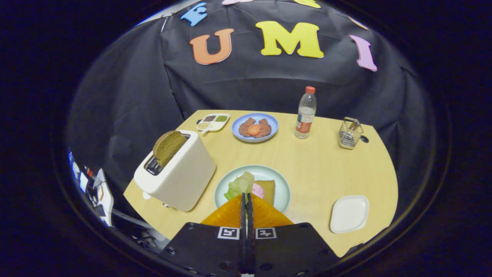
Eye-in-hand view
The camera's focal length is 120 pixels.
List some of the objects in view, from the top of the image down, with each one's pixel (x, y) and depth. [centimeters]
1. clear plastic bottle: [307, 104], 37.5 cm
2. blue plate: [272, 121], 56.7 cm
3. white divided sauce dish: [215, 126], 58.7 cm
4. orange tomato slice: [254, 129], 51.6 cm
5. brown meat patty: [243, 130], 53.7 cm
6. brown meat patty: [265, 130], 51.8 cm
7. small metal wire basket: [350, 131], 36.9 cm
8. brown bread slice: [169, 144], 22.4 cm
9. white toaster: [179, 185], 23.1 cm
10. brown bread slice: [268, 186], 30.8 cm
11. light green plate: [282, 192], 29.5 cm

